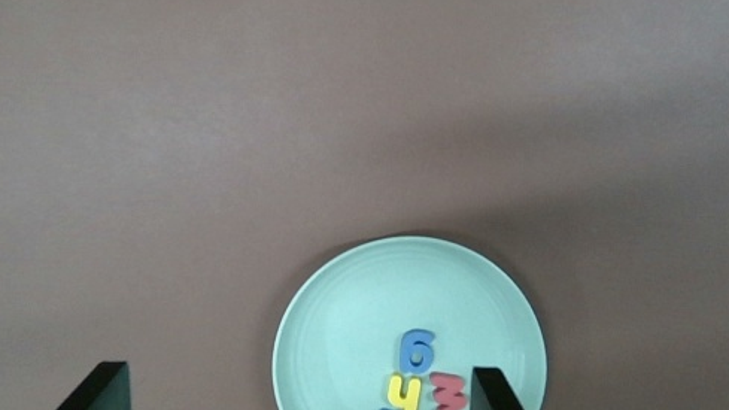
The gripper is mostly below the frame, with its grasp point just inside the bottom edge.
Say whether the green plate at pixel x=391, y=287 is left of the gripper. no
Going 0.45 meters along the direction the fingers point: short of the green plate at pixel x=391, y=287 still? no
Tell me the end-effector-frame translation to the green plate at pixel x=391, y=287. 0.050 meters right, 0.044 meters down, 0.271 meters forward
